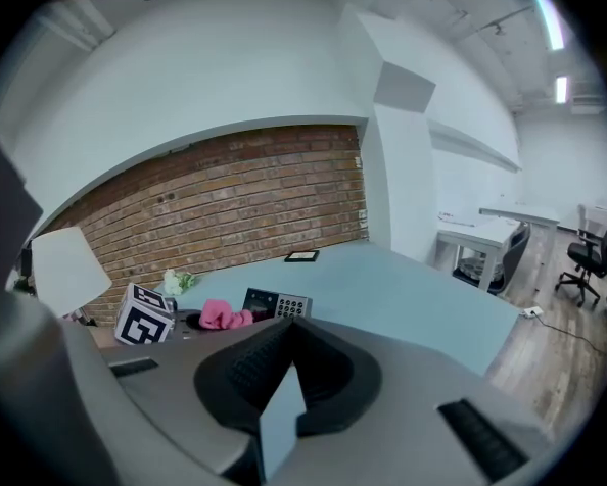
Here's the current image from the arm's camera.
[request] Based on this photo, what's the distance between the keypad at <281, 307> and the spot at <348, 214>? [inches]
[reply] 26.9 inches
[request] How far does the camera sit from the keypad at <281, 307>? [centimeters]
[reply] 28.7 centimeters
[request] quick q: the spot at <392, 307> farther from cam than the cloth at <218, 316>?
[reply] yes
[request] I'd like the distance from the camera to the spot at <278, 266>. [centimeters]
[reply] 68.2 centimeters
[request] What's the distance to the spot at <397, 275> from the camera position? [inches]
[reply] 18.6 inches
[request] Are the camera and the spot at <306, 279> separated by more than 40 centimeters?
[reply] yes
